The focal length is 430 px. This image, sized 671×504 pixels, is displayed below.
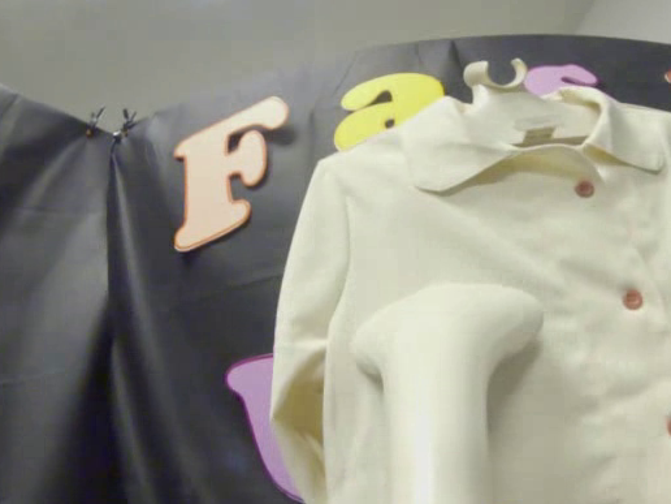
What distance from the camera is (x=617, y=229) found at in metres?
0.258

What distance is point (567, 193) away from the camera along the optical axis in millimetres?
281

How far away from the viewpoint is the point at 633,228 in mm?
256

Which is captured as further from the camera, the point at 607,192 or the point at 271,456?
the point at 271,456

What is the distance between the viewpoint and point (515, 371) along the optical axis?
22.5cm

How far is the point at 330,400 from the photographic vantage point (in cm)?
24.7

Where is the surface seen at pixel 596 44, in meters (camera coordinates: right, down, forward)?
(0.589, -0.664, 0.831)

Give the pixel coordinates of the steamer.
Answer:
(441, 478)

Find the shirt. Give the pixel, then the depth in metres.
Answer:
(648, 374), 0.201 metres

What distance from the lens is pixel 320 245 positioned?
12.36 inches

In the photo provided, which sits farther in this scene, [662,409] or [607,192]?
[607,192]

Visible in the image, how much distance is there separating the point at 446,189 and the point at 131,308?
0.669 m

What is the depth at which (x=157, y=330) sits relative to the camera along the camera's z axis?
73.1 cm

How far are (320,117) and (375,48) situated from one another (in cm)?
29.8

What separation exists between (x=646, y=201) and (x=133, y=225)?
2.900 ft

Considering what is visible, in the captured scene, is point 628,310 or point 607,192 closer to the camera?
point 628,310

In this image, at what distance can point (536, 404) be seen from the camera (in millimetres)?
212

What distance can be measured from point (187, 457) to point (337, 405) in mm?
552

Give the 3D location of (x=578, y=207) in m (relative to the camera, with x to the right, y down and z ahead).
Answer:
(0.171, -0.044, 0.274)
